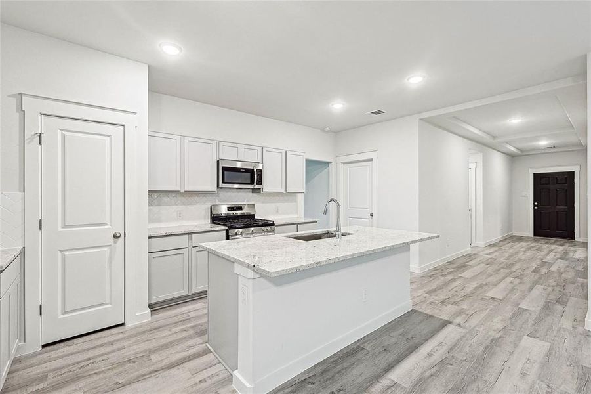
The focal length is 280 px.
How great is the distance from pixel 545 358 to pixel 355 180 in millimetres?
4007

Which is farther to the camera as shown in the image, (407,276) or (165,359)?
(407,276)

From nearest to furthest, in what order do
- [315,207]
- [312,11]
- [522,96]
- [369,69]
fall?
[312,11], [369,69], [522,96], [315,207]

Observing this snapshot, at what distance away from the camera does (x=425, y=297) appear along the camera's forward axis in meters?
3.58

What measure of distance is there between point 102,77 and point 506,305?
16.7 feet

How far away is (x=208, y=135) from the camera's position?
4203 millimetres

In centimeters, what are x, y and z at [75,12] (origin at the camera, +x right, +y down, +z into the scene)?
(-169, -142, 215)

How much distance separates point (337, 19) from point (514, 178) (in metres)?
9.59

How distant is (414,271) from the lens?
4.73m

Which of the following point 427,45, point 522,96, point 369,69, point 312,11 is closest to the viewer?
point 312,11

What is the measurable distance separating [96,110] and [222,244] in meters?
1.79

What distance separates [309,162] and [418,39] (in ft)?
14.7

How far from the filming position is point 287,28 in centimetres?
234

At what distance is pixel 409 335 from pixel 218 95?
366 cm

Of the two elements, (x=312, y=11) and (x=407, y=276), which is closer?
(x=312, y=11)

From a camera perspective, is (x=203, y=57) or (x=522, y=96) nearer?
(x=203, y=57)

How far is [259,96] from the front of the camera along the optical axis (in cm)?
392

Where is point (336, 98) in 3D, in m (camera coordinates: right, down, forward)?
(0.58, -1.41, 3.98)

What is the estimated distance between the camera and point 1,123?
2.25m

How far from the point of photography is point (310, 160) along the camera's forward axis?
5.97m

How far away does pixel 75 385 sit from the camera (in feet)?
6.38

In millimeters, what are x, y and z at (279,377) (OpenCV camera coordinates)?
(-114, 1261, 1948)

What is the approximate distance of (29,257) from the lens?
2346 millimetres
